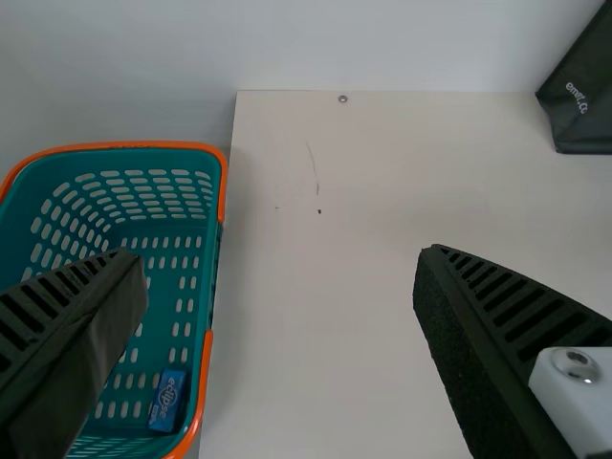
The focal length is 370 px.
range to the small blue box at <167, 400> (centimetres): 50.0
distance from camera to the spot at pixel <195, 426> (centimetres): 32.6
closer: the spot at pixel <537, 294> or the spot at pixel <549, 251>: spot at pixel <537, 294>
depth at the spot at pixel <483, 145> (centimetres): 55.3
